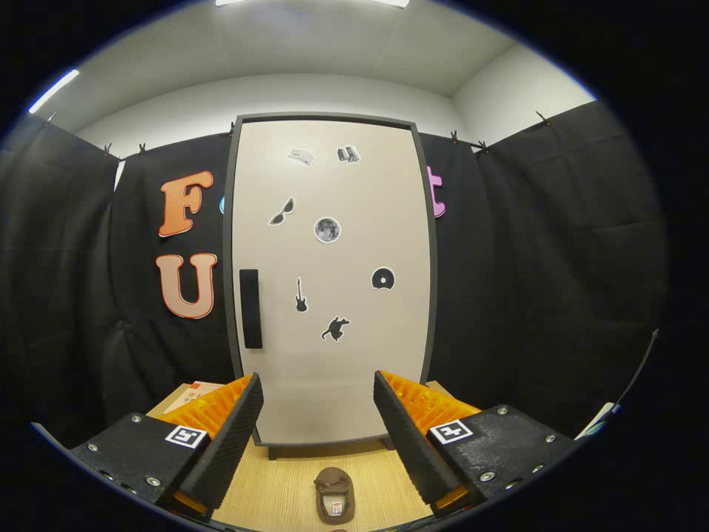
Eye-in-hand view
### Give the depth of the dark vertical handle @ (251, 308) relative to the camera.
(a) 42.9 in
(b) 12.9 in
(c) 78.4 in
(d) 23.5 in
(b) 12.9 in

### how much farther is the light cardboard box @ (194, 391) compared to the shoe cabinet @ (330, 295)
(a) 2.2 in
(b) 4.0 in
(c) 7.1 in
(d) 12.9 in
(c) 7.1 in

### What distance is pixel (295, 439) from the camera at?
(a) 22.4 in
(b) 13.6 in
(b) 13.6 in

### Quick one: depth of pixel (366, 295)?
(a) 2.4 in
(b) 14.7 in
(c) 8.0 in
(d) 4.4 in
(b) 14.7 in

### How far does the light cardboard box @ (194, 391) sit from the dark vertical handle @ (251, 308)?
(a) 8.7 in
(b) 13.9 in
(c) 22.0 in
(c) 22.0 in

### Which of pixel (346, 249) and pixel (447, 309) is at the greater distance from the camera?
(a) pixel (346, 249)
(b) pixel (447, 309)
(b) pixel (447, 309)

